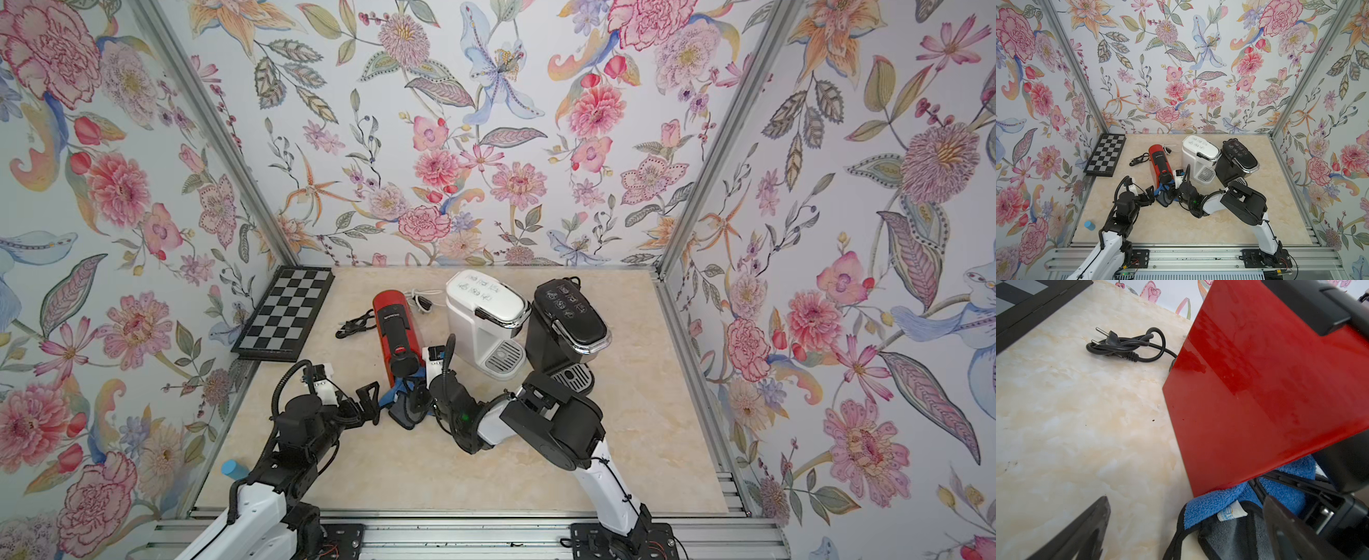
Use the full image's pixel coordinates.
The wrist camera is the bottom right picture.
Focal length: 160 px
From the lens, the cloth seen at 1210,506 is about fifteen centimetres away.
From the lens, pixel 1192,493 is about twenty centimetres away.
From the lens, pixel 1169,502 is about nineteen centimetres away.
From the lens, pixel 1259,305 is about twelve centimetres away.
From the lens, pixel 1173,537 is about sixteen centimetres away.
